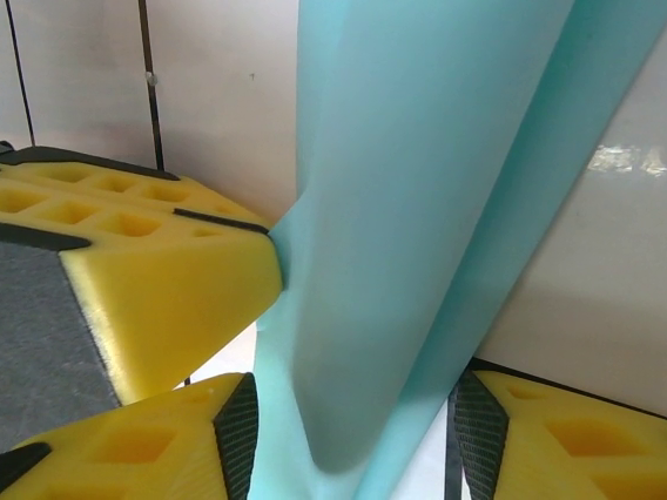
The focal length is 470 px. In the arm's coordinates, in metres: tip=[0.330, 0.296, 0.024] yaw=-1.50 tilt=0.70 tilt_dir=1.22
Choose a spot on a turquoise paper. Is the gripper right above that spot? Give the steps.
Turquoise paper: pixel (432, 66)
Going straight down, the gripper lands at: (359, 394)
Error right in the image ≈ 0.017 m
Error up in the image ≈ 0.061 m
Image right, in the arm's axes = (cos(yaw), sin(yaw)) = (cos(-1.50), sin(-1.50)) = (0.071, -0.997)
Image up, in the arm's axes = (-sin(yaw), cos(yaw)) = (0.997, 0.071)
Move = error right * image right + error up * image up = 0.017 * (0.071, -0.997) + 0.061 * (0.997, 0.071) = (0.062, -0.013) m
New position = tip + move = (0.330, 0.296) + (0.062, -0.013) = (0.392, 0.283) m
Length of the move = sqrt(0.062^2 + (-0.013)^2) = 0.063 m
Lined up (within 0.02 m)? 0.063 >= 0.02, so no
